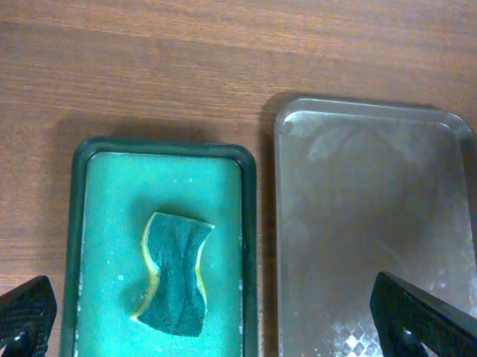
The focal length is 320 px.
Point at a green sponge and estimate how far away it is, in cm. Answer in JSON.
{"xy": [171, 311], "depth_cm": 31.8}
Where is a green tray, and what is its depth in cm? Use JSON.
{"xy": [96, 145], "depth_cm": 34.1}
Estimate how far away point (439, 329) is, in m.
0.068
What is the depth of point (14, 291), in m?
0.080
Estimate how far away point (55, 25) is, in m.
0.382
